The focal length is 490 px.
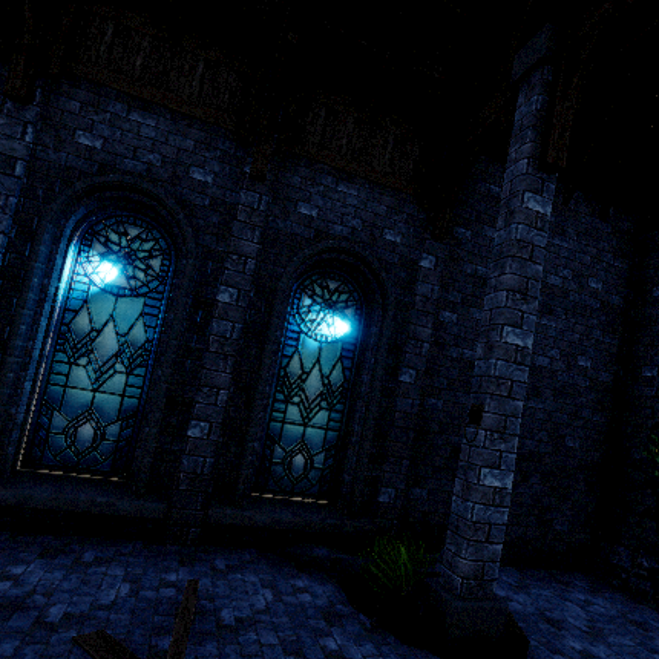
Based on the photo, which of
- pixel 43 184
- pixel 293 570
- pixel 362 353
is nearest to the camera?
pixel 293 570

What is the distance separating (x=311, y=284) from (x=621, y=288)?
621cm

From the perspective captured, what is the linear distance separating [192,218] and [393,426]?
4.31 m

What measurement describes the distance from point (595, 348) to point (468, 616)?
6.23 meters

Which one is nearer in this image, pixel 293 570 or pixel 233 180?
pixel 293 570

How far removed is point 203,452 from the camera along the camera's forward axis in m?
6.97

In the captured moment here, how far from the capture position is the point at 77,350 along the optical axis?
23.4 feet

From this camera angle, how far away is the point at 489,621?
480 centimetres

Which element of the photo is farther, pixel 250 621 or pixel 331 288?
pixel 331 288

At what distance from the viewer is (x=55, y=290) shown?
7071 millimetres

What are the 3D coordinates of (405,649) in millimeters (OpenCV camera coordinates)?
(761, 3200, 4627)

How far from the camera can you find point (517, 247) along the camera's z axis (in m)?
5.45

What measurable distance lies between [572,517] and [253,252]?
24.2 ft

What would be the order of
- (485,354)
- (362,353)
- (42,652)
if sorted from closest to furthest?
(42,652) < (485,354) < (362,353)

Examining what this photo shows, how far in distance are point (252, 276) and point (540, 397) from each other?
216 inches

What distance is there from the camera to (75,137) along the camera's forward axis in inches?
278

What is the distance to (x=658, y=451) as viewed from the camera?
7.83 m

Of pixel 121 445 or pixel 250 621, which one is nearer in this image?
pixel 250 621

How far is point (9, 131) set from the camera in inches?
268

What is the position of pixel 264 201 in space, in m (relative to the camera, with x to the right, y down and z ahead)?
(-0.92, -1.86, 7.55)

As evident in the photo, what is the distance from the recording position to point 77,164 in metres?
7.03

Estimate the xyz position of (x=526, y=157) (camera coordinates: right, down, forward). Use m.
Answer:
(2.30, -1.98, 5.63)

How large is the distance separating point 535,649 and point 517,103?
21.2 ft
